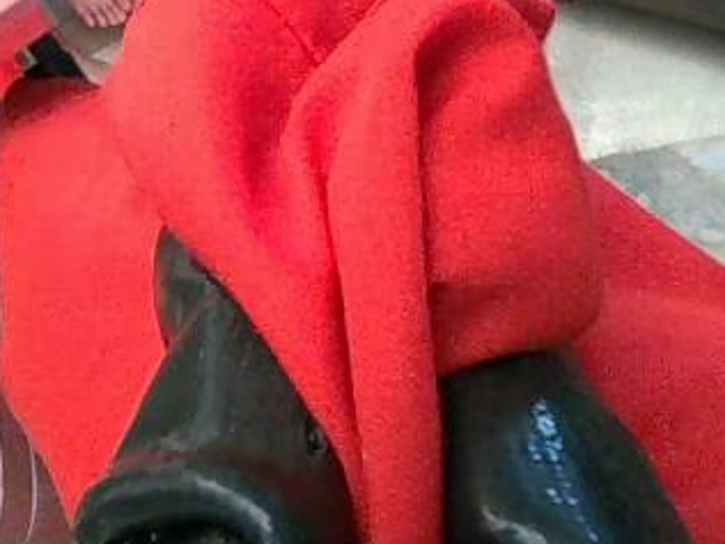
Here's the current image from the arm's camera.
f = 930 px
From the viewpoint of this photo, the point at [310, 138] is 0.07 m away.
In camera coordinates, the point at [604, 191] has a depth of 0.12 m.
The vector from the point at [269, 214] to the point at [604, 191] has a length of 0.07 m.
The estimated depth of the point at [150, 42] from the camera is 0.08 m.
The point at [281, 409] appears at a camera distance of 0.06 m.
